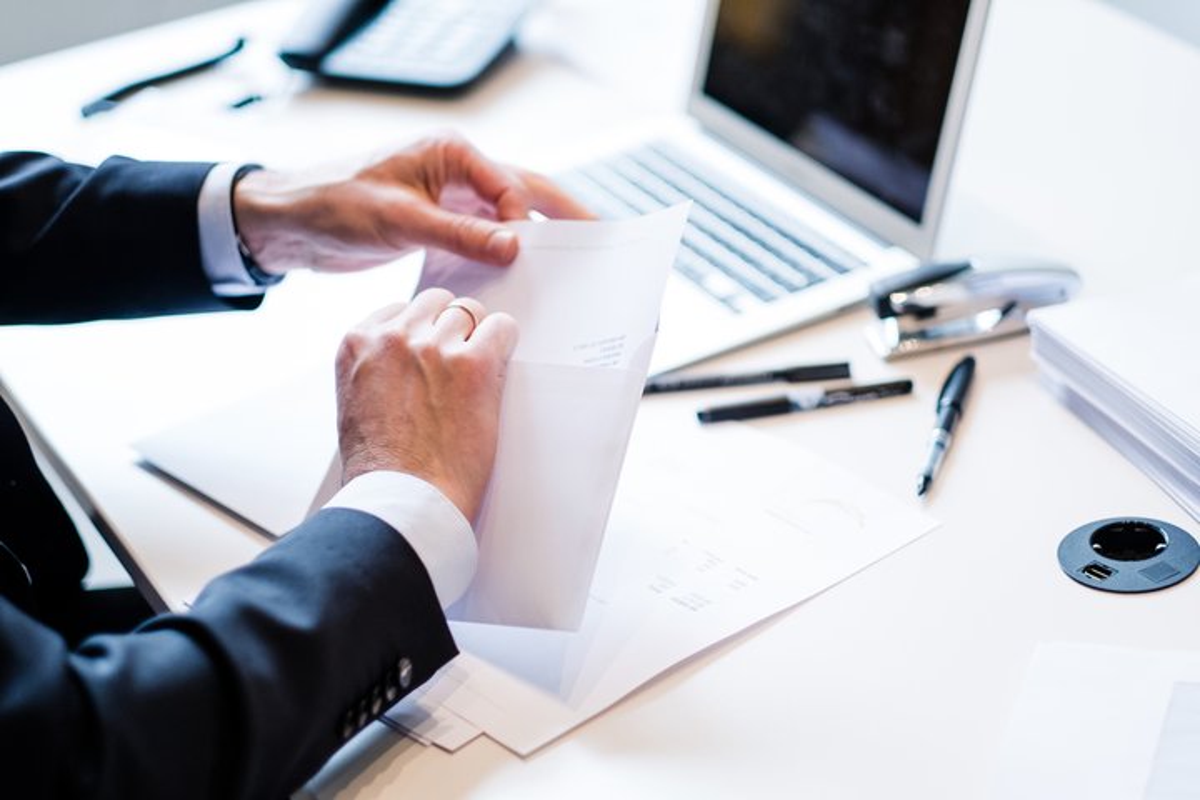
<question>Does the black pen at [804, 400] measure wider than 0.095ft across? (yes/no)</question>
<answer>No</answer>
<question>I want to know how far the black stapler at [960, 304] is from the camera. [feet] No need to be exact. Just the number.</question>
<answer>5</answer>
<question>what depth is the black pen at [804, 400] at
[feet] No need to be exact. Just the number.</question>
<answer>4</answer>
